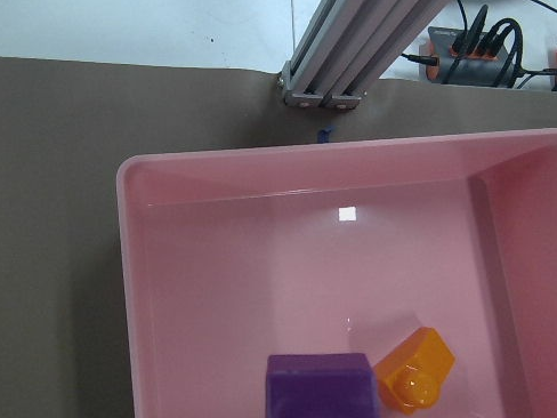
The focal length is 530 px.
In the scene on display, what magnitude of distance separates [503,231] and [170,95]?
1.006 ft

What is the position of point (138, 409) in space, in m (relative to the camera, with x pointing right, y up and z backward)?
(-0.074, -0.106, -0.283)

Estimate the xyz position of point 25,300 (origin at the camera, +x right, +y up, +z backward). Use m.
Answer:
(-0.179, -0.065, -0.380)

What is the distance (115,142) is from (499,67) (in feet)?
1.416

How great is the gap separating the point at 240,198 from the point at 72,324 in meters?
0.154

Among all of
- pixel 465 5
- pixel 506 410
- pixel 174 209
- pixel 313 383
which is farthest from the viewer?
pixel 465 5

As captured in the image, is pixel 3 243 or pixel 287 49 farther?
pixel 287 49

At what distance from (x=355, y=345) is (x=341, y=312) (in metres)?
0.028

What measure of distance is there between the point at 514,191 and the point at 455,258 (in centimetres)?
7.4

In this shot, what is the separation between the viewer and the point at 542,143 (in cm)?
39.8

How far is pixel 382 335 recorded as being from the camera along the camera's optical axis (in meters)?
0.430

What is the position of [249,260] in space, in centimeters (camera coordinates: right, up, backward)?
(-2.3, -4.1, -41.8)

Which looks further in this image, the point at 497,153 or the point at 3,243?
the point at 497,153

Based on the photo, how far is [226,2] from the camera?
57.9cm

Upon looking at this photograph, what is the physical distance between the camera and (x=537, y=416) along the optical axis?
0.440 meters

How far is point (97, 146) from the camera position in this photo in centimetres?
41.2

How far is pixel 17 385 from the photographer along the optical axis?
0.368m

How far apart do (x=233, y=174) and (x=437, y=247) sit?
19.9 centimetres

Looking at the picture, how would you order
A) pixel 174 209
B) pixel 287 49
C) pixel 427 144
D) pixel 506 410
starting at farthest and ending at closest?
pixel 287 49, pixel 506 410, pixel 174 209, pixel 427 144

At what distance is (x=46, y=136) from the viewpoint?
1.330ft

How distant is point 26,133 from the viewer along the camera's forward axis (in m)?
0.403

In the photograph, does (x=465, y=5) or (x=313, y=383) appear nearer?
(x=313, y=383)

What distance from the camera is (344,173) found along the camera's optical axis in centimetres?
40.4
